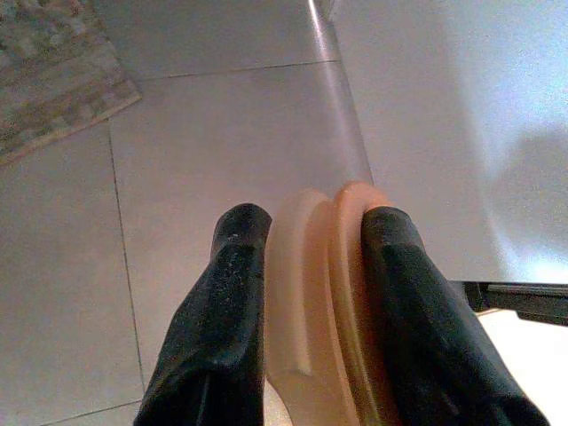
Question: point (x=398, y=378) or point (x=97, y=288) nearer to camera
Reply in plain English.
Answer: In the comparison between point (x=398, y=378) and point (x=97, y=288), the closer to the camera is point (x=398, y=378).

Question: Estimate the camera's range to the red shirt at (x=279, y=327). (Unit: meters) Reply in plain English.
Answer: I can't tell, because I don't see any red shirt.

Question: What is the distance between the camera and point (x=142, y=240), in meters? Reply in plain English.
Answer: In camera coordinates, point (x=142, y=240) has a depth of 0.660 meters.

